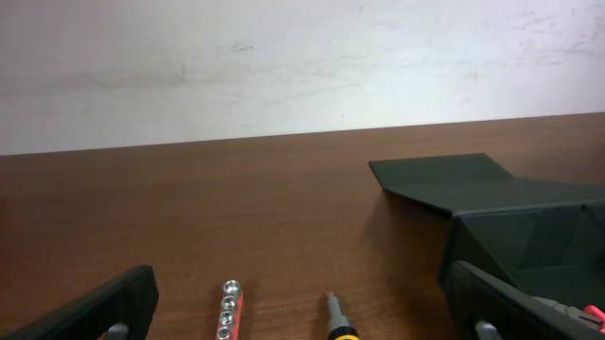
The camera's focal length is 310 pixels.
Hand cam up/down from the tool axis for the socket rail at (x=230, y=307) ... Down.
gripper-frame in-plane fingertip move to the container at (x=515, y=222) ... 19.3 cm to the right and 9.1 cm down.
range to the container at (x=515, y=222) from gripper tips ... 26.5 cm.
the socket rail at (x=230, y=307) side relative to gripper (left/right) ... Left.
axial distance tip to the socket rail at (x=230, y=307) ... 10.8 cm.
